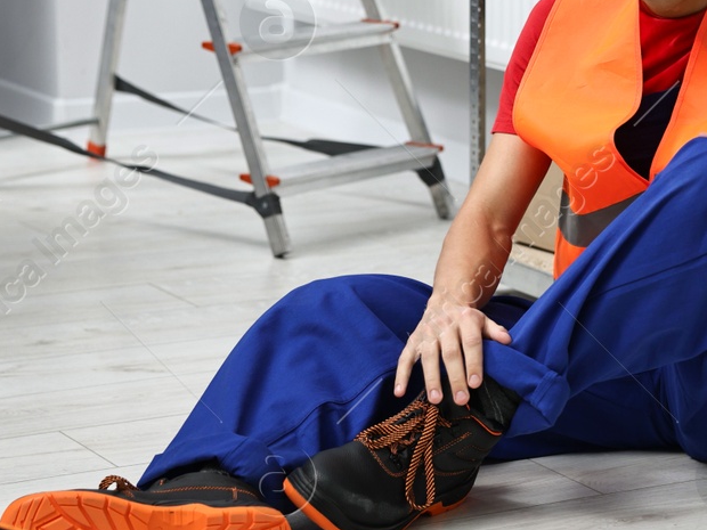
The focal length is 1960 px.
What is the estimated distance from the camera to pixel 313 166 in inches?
156

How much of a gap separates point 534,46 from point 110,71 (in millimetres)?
2000

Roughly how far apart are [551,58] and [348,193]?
1904 millimetres

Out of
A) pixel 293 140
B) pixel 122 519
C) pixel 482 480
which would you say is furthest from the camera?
pixel 293 140

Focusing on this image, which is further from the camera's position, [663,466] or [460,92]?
[460,92]

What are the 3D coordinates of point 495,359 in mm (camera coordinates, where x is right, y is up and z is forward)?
(157, -105, 2159)

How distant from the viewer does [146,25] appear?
4.99 metres

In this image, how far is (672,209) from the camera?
2.12m

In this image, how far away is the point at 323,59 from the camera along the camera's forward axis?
501cm

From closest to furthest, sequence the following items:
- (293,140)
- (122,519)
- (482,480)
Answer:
(122,519)
(482,480)
(293,140)

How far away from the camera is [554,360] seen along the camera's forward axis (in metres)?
2.15

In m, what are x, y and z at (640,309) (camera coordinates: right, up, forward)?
(0.31, -0.05, 2.12)

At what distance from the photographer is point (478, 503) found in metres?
2.41

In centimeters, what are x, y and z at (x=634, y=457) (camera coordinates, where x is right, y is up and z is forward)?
(37, -26, 258)

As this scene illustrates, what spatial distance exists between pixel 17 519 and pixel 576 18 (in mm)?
968

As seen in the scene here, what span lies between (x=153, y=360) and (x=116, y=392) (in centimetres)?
18

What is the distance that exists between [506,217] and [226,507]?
567 millimetres

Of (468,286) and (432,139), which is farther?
(432,139)

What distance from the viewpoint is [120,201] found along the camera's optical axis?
4290 mm

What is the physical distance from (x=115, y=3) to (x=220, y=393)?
2256 millimetres

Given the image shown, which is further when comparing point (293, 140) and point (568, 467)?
point (293, 140)

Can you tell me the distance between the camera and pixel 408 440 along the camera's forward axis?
2204 mm

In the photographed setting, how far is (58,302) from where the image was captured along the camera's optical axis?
11.3 ft
